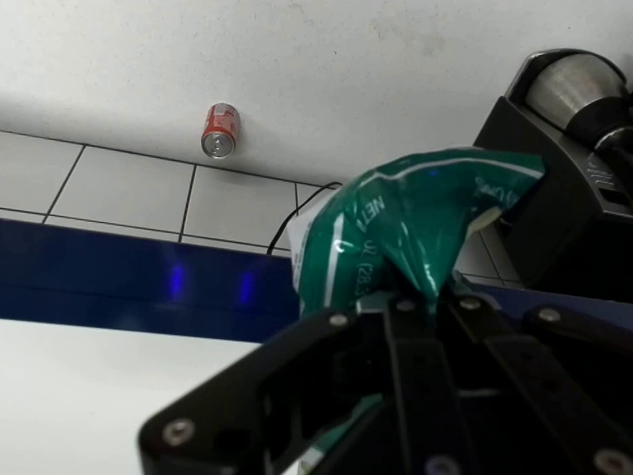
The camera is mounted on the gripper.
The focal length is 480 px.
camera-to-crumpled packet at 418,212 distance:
140 millimetres
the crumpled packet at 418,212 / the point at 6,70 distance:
895 millimetres
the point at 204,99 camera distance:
856 millimetres
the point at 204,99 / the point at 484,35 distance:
499 millimetres
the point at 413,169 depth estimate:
146 millimetres
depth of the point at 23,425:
308 millimetres
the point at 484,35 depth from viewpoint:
813 millimetres
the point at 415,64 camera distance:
838 millimetres
